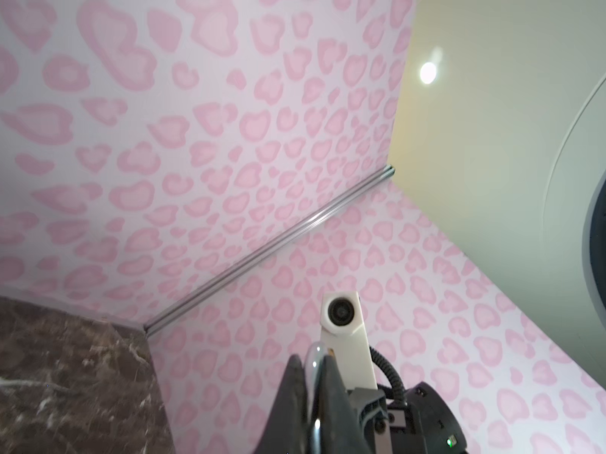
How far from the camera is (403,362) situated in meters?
0.69

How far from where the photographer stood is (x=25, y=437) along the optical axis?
0.35 metres

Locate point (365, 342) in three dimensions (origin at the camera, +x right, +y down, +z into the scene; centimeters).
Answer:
(5.1, 9.0, 20.8)

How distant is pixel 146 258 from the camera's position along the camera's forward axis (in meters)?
0.60

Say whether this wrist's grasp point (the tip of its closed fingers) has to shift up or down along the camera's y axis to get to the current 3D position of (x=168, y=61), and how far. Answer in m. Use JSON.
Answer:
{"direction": "up", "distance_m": 0.278}

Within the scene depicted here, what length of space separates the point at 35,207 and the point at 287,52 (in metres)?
0.48

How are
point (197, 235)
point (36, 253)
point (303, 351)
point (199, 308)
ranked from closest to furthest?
point (36, 253)
point (197, 235)
point (303, 351)
point (199, 308)

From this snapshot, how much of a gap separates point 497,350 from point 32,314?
1.04 metres

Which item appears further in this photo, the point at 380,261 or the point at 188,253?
the point at 380,261

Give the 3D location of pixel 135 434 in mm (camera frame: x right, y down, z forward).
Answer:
(-334, 390, 518)

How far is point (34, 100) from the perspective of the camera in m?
0.32

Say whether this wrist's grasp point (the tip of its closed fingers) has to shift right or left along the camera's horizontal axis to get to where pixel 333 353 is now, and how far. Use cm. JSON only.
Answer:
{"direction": "right", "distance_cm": 2.4}

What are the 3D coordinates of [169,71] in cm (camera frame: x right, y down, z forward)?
(-20.0, -21.9, 38.8)

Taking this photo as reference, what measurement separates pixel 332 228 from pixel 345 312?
68.5 cm

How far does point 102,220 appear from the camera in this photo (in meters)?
0.48

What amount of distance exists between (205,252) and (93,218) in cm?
27.5

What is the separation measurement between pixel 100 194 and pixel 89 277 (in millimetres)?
209

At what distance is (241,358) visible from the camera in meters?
0.74

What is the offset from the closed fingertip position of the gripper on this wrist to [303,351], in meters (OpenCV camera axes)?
(-0.001, 0.285, 0.637)

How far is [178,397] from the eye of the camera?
2.336 feet

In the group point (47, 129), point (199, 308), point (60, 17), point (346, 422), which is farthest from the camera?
point (199, 308)

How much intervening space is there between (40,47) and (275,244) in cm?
64.8

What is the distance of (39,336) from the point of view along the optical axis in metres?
0.44

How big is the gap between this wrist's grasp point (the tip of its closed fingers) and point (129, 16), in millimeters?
435

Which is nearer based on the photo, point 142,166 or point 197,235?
point 142,166

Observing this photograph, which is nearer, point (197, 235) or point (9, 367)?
point (9, 367)

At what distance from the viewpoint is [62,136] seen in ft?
1.20
